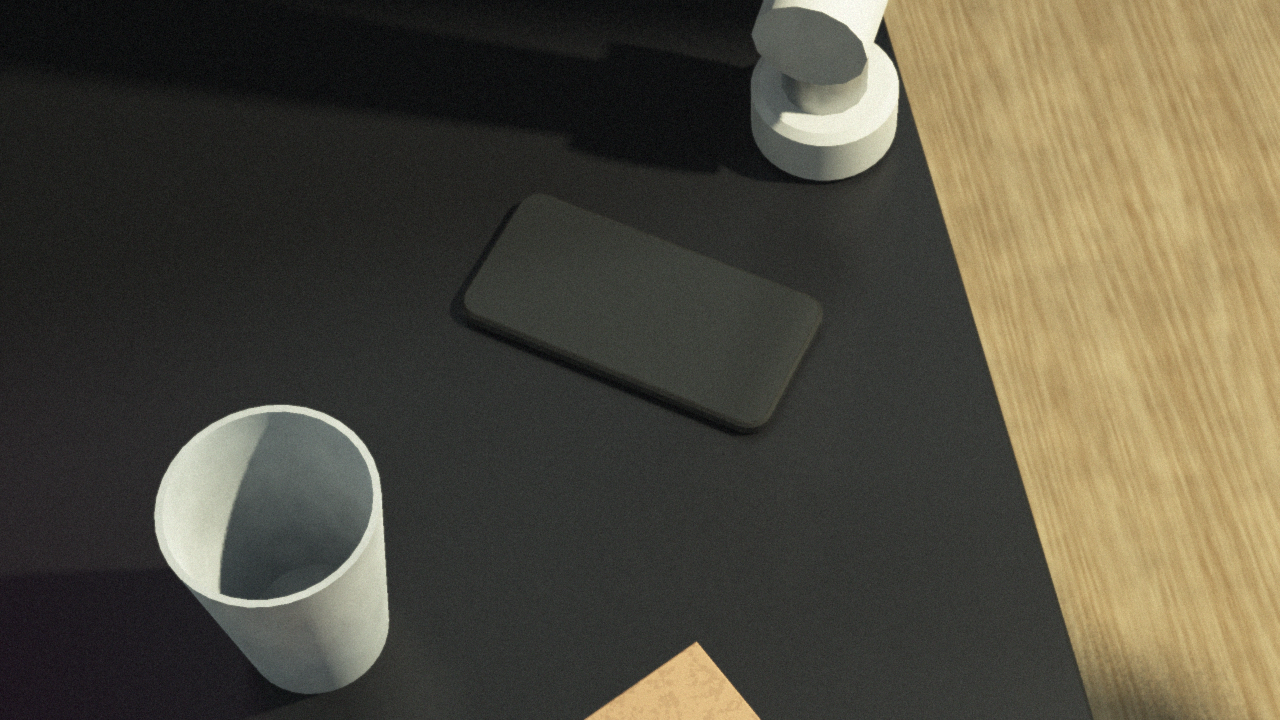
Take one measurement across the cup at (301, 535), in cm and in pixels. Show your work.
Physical size: about 8.3 cm
Endpoints: (210, 613), (377, 471)
Apparent size = sqrt((377 - 210)^2 + (613 - 471)^2) = 219 px
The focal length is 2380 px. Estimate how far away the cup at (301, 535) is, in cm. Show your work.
Distance from the camera = focal length * physical size / apparent size = 2380 * 8.3 / 219 = 90.2 cm
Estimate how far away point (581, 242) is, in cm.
108.7
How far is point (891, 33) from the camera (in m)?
2.069
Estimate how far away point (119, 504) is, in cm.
103.9
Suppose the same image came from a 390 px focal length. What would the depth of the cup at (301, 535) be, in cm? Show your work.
Distance from the camera = focal length * physical size / apparent size = 390 * 8.3 / 219 = 14.8 cm
